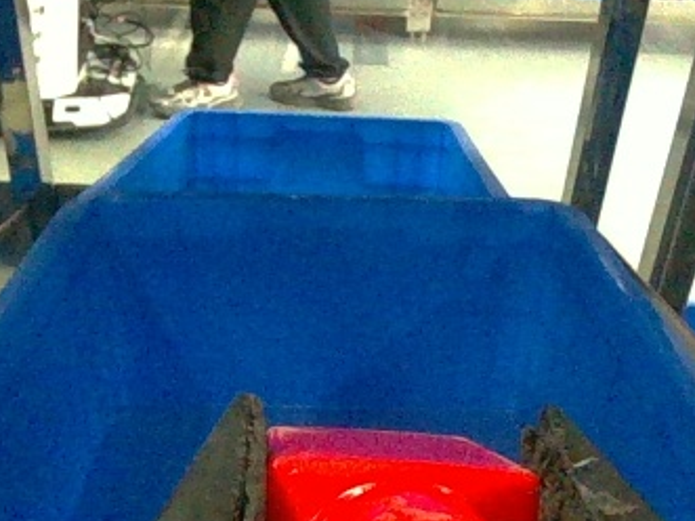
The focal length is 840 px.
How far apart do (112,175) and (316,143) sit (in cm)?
34.7

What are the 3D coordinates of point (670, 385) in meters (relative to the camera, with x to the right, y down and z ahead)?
(0.141, 0.055, 0.376)

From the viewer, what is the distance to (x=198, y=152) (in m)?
0.953

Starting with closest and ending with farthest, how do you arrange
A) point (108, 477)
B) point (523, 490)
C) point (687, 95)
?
point (523, 490), point (108, 477), point (687, 95)

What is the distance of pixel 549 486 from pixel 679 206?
2.959 feet

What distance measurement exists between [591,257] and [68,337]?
30.1 centimetres

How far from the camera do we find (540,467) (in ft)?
0.290

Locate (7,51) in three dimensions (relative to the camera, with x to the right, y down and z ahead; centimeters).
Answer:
(-36.7, -22.5, 88.7)

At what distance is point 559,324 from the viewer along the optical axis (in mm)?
534

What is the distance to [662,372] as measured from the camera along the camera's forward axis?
0.388 metres

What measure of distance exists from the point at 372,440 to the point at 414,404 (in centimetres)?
52.0

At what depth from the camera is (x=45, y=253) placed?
45.6 centimetres

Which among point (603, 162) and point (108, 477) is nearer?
point (108, 477)

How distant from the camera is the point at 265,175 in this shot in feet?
3.241

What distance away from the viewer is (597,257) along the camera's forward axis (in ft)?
1.615

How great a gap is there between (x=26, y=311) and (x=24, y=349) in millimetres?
20

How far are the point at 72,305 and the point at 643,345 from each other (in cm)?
30.1

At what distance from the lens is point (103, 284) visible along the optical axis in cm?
52.1

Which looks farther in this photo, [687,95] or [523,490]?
[687,95]

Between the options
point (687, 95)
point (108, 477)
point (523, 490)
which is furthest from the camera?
point (687, 95)

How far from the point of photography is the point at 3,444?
36.8 cm

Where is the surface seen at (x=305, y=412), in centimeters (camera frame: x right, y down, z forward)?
(-3.1, 10.8, 59.8)

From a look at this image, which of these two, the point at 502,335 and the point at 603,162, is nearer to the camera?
the point at 502,335
